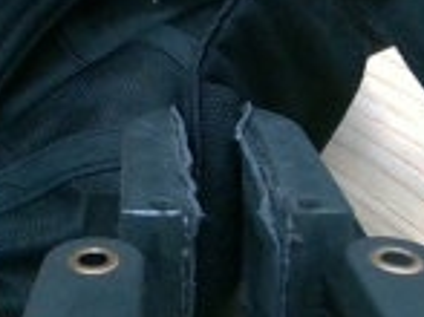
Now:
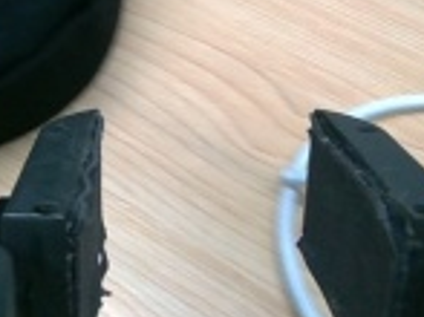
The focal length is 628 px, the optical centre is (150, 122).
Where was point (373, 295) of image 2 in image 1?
on the gripper
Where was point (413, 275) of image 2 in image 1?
on the gripper
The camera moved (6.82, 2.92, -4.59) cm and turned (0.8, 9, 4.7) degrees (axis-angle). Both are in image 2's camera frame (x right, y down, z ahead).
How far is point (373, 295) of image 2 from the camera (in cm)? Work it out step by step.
In image 1: it moves with the camera, so can't triangulate
Estimated depth ≈ 7.9 cm
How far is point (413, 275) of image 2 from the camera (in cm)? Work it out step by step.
In image 1: it moves with the camera, so can't triangulate
Estimated depth ≈ 7.3 cm
